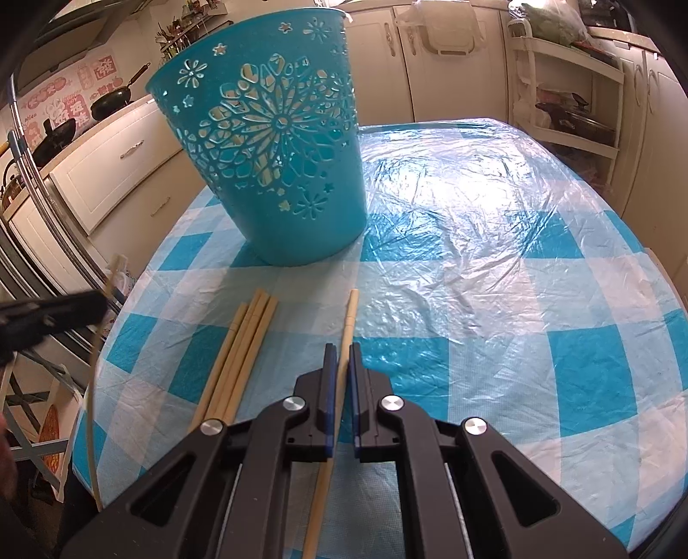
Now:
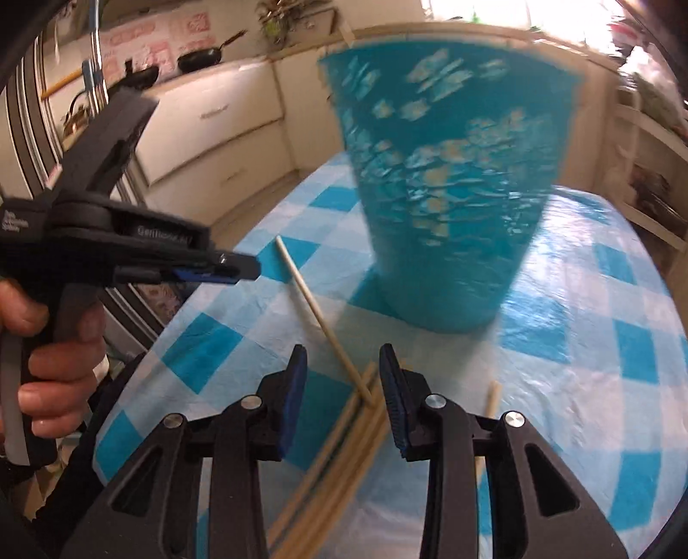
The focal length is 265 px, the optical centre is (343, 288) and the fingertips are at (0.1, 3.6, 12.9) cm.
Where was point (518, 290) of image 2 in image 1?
[382, 212]
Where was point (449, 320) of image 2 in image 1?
[307, 251]
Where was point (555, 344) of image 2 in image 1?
[426, 245]
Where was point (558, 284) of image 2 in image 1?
[430, 196]
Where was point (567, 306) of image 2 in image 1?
[439, 211]
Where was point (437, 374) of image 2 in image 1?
[295, 299]
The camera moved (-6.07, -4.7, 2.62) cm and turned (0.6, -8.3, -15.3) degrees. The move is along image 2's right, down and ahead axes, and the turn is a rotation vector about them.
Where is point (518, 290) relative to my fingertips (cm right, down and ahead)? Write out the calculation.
In image 1: (382, 212)
Lens distortion: too large to triangulate
Estimated depth ≈ 17.4 cm
Right of the camera ≈ 13.6 cm
Down from the camera ≈ 0.2 cm
From the fingertips = (right, down, depth) − fingertips = (13.6, 0.2, 17.4) − (0.1, 3.6, 12.9) = (13.5, -3.4, 4.5) cm
Between the fingers? no
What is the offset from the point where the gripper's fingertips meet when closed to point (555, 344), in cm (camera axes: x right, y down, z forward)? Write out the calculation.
In image 1: (426, 245)
Lens distortion: too large to triangulate
Estimated depth ≈ 13.6 cm
Right of the camera ≈ 14.6 cm
Down from the camera ≈ 3.8 cm
From the fingertips = (right, down, depth) − fingertips = (14.6, 3.8, 13.6) − (0.1, 3.6, 12.9) = (14.5, 0.2, 0.7) cm
Between the fingers? no
